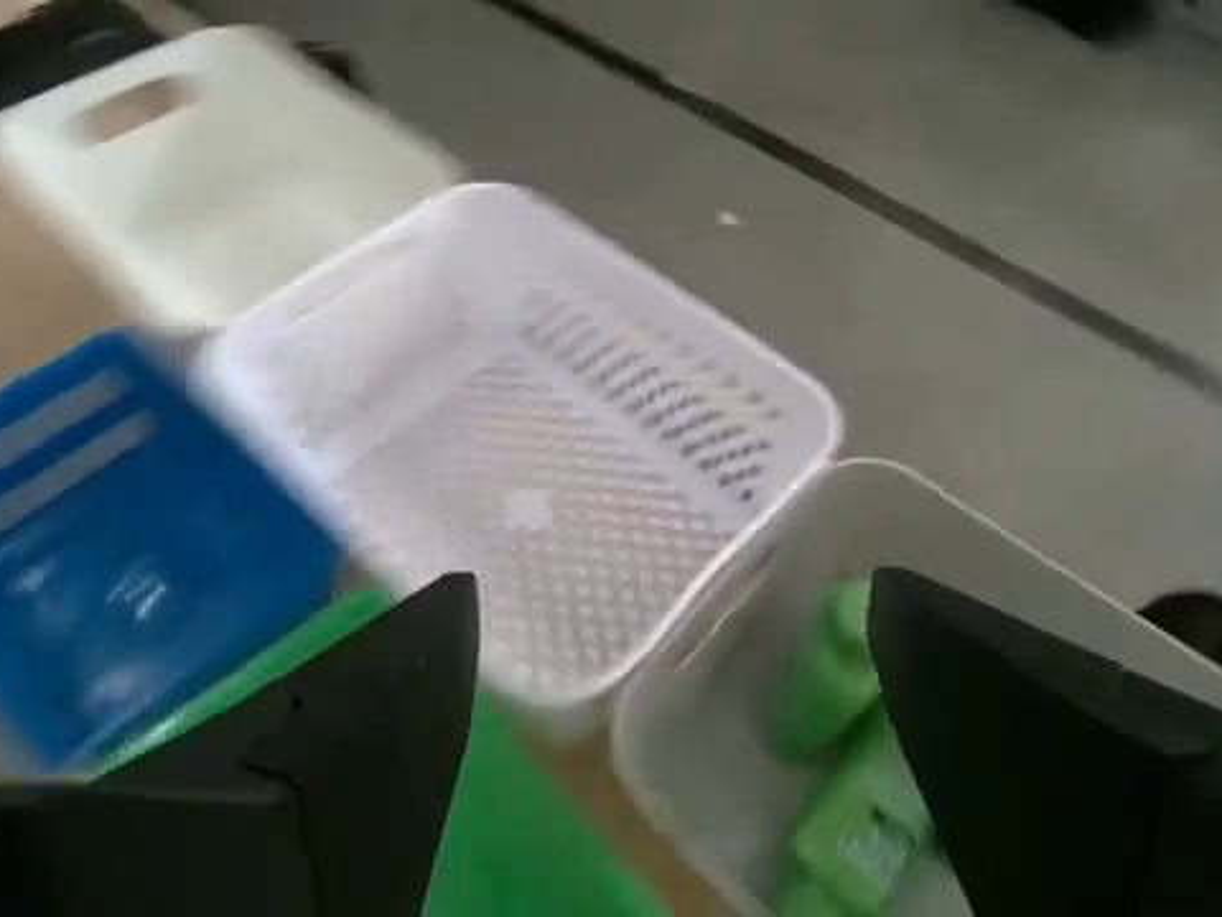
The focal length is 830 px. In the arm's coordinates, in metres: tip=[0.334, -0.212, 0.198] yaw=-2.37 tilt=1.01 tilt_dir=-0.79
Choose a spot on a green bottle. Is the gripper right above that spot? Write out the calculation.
Green bottle: at (833, 686)
Spot straight below the gripper: (658, 842)
Offset right in the image ≈ 0.050 m
Offset up in the image ≈ 0.038 m
Image right, in the arm's axes = (cos(yaw), sin(yaw)) = (cos(-2.37), sin(-2.37)) = (-0.717, -0.697)
Image up, in the arm's axes = (-sin(yaw), cos(yaw)) = (0.697, -0.717)
Move = offset right * image right + offset up * image up = 0.050 * (-0.717, -0.697) + 0.038 * (0.697, -0.717) = (-0.009, -0.062) m
Goal = tip + move = (0.334, -0.212) + (-0.009, -0.062) = (0.325, -0.274) m
Length of the move = sqrt((-0.009)^2 + (-0.062)^2) = 0.063 m
Lined up (within 0.02 m)? 0.063 >= 0.02, so no
